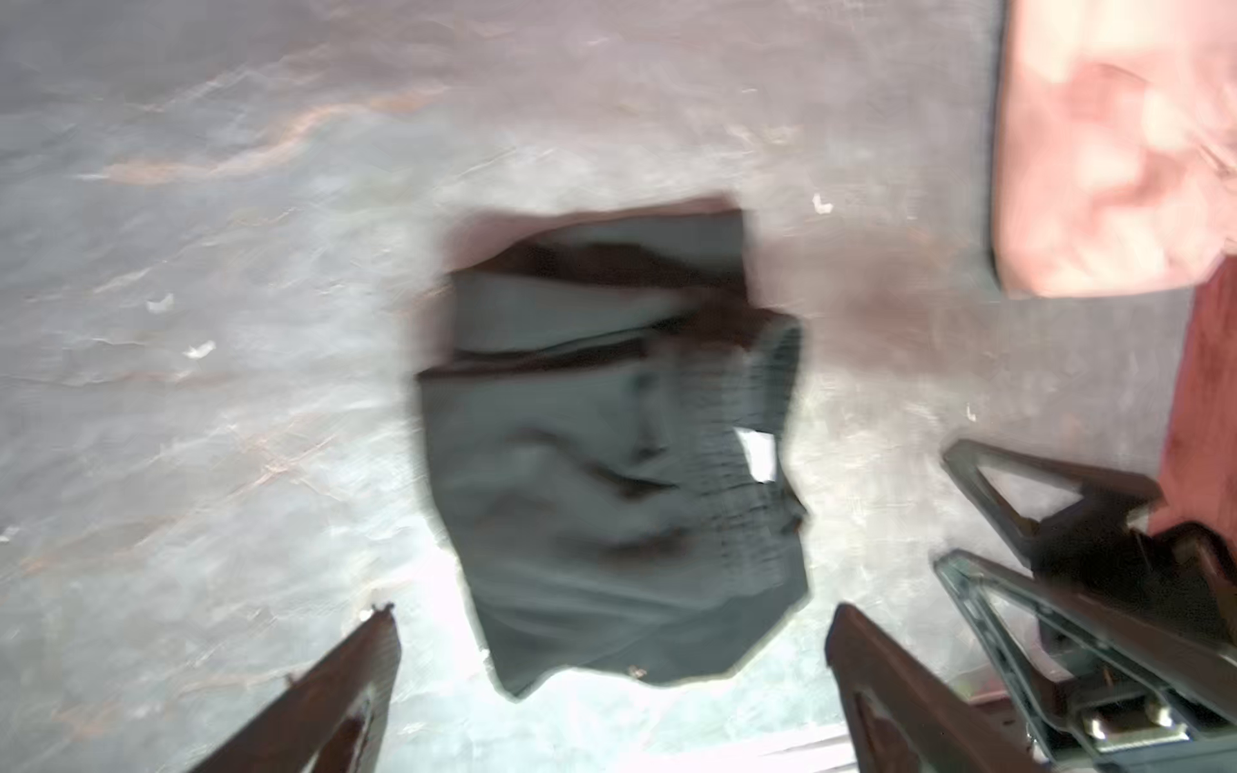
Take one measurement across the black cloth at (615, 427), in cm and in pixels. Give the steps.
Actual span ~ 29.3 cm
Endpoints: (598, 224), (637, 676)
Span in pixels = sqrt((637 - 598)**2 + (676 - 224)**2) = 454 px
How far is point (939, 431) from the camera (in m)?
0.39
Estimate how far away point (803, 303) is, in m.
0.34
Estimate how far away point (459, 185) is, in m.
0.27
